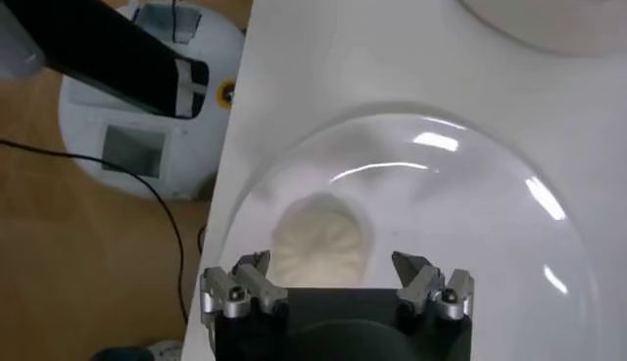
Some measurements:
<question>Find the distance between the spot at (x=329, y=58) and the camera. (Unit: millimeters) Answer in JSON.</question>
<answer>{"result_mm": 331}</answer>
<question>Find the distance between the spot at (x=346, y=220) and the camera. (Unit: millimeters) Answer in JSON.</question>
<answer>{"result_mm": 283}</answer>
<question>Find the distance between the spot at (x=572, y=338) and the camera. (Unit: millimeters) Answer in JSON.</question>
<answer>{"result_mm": 275}</answer>
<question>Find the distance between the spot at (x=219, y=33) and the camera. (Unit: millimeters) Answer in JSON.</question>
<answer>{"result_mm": 900}</answer>
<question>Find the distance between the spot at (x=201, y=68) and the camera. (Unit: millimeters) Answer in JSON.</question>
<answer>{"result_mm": 867}</answer>
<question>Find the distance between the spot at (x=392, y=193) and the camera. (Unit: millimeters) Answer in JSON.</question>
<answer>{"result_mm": 299}</answer>
